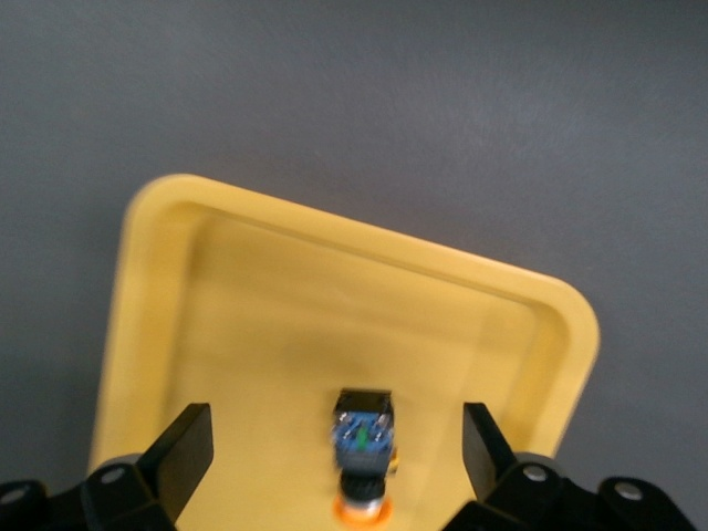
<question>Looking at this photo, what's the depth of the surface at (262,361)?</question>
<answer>It's roughly 27.6 cm from the lens.</answer>
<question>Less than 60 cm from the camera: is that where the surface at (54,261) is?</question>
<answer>Yes</answer>
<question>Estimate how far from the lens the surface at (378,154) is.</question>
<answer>Estimated at 24.4 cm.</answer>
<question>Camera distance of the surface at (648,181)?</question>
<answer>The camera is 23.1 cm from the surface at (648,181).</answer>
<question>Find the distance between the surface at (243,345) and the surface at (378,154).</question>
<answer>Around 14.6 cm, point to point.</answer>
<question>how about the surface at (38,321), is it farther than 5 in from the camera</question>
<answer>Yes</answer>
